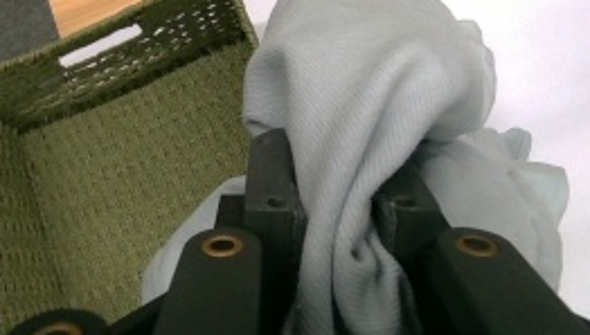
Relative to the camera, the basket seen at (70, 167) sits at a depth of 464 millimeters.
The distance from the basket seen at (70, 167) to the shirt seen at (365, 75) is 437 millimeters.
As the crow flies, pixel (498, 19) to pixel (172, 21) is 305 millimeters.
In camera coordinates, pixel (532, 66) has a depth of 459 millimeters.
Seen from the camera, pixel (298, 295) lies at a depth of 86 millimeters.
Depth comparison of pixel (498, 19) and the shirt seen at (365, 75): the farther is pixel (498, 19).
